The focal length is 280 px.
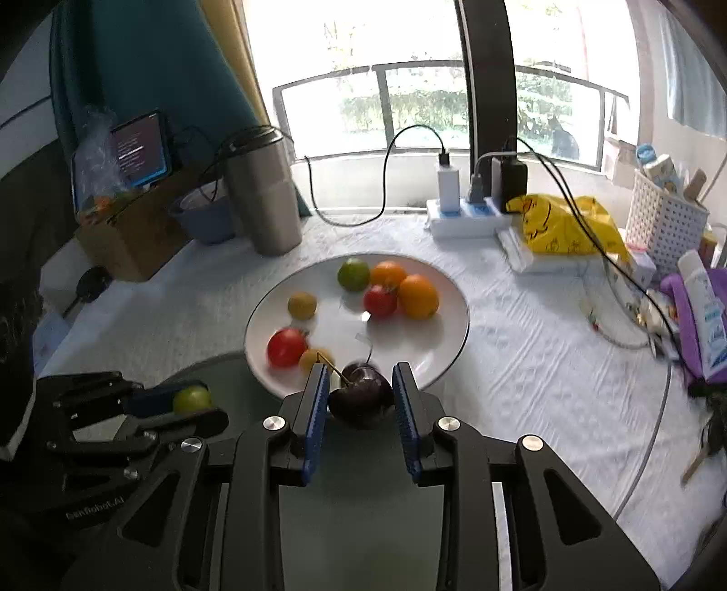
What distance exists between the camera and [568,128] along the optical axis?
1226 millimetres

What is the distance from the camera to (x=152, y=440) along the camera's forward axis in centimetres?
9.0

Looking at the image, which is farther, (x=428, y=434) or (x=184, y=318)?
(x=184, y=318)

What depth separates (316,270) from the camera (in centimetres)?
28.1

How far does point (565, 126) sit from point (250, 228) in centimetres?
206.3

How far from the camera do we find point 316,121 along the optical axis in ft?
5.497

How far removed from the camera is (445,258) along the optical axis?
0.305 meters

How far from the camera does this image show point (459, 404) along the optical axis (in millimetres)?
173

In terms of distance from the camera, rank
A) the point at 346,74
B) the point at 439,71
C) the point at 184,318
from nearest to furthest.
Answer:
the point at 184,318 → the point at 439,71 → the point at 346,74

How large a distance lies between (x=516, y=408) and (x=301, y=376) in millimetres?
156

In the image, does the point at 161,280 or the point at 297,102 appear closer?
the point at 161,280

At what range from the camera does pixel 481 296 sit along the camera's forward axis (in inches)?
9.77

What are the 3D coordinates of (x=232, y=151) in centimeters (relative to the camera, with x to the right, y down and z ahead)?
(-15.3, -17.7, 28.1)

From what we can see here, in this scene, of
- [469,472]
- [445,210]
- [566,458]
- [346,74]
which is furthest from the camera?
[346,74]

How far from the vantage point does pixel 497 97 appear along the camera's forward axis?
29.4 cm

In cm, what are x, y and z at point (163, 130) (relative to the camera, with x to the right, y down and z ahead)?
(-40.5, -34.6, 39.6)

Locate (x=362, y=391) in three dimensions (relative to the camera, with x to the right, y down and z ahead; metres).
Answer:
(0.002, 0.042, 0.120)

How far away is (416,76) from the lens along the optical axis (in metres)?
1.303

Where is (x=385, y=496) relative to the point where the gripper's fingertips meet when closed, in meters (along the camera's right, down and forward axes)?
(0.015, 0.080, 0.004)

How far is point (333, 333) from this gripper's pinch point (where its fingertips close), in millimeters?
113

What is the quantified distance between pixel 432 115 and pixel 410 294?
1.774 meters

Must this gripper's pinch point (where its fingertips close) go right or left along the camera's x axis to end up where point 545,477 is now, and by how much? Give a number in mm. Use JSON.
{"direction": "right", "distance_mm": 50}

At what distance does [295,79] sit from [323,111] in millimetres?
336

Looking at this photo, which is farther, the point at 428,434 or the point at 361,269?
the point at 361,269

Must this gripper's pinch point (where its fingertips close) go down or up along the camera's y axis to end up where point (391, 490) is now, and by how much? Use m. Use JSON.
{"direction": "down", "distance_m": 0.077}

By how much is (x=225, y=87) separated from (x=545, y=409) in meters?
0.515

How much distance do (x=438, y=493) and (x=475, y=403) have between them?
68 millimetres
